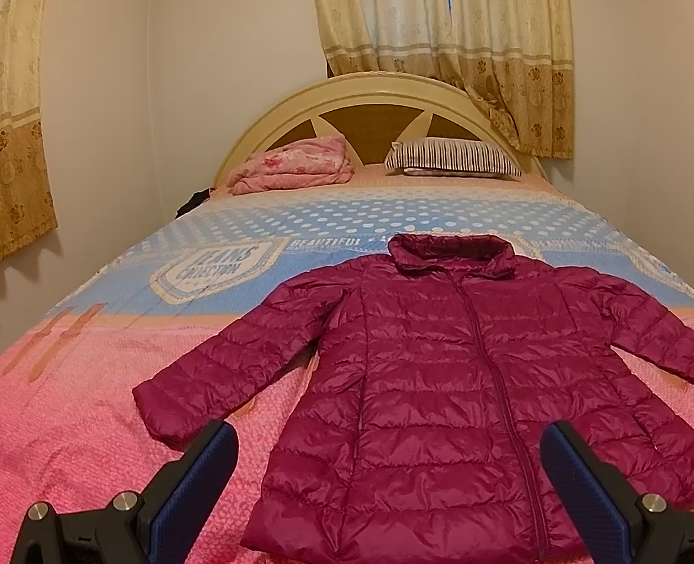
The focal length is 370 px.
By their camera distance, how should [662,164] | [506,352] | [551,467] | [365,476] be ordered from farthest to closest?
[662,164] > [506,352] > [365,476] > [551,467]

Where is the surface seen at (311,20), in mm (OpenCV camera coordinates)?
(-233, -1435, 1611)

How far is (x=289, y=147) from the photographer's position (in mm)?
1783

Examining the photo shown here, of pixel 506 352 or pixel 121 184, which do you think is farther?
pixel 121 184

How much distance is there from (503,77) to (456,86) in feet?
0.85

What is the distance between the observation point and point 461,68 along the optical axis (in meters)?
1.59

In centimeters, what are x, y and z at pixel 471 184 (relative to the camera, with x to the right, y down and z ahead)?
(49.7, -40.4, 138.6)

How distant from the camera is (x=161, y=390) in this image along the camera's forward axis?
1.265ft

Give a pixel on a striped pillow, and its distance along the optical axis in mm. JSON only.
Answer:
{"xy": [455, 156], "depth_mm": 1542}

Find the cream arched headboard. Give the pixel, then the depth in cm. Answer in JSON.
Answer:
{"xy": [378, 103], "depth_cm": 174.1}

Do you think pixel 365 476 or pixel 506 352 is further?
pixel 506 352

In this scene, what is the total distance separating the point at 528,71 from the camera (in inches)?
58.81

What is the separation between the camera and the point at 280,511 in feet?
0.78

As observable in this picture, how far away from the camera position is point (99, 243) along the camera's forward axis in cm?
165.9

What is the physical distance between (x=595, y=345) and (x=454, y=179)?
126.6 cm

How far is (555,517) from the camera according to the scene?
199 mm

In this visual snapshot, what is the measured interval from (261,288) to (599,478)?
25.29 inches

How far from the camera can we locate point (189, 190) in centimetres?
212.2

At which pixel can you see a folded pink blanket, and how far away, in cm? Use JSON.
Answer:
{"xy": [296, 165], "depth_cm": 153.0}

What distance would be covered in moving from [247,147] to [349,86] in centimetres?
66.0
